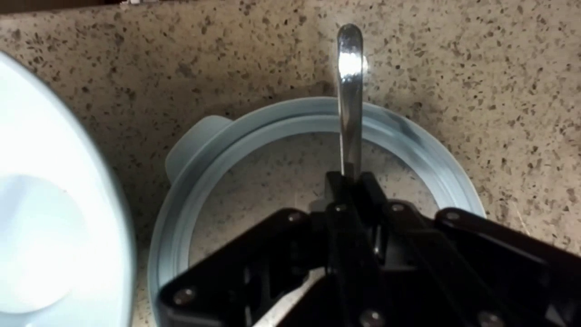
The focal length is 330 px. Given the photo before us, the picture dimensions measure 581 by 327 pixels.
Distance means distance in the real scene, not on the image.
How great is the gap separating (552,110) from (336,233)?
0.606 feet

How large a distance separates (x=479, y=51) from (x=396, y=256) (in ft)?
0.50

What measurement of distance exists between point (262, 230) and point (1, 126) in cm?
14.3

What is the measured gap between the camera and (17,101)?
13.0 cm

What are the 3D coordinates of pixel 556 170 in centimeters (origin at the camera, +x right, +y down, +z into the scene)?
(16.1, 0.4, 20.3)

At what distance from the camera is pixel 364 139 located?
19.5 cm

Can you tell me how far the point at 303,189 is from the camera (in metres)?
0.19

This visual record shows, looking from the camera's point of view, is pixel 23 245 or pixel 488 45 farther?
pixel 488 45

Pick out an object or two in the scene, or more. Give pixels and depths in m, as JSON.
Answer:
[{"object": "silvery spoon", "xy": [351, 96], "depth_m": 0.152}]

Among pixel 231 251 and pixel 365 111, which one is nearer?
pixel 231 251

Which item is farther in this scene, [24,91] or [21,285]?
[21,285]

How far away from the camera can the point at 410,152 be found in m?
0.19

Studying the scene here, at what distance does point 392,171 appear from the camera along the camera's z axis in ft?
0.65

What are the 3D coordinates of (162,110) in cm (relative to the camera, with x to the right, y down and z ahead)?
(-7.4, -3.1, 19.1)

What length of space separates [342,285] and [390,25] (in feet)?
0.56

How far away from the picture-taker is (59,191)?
183 mm

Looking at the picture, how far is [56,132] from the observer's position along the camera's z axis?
0.366 feet

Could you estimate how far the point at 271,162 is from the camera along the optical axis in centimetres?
19.3
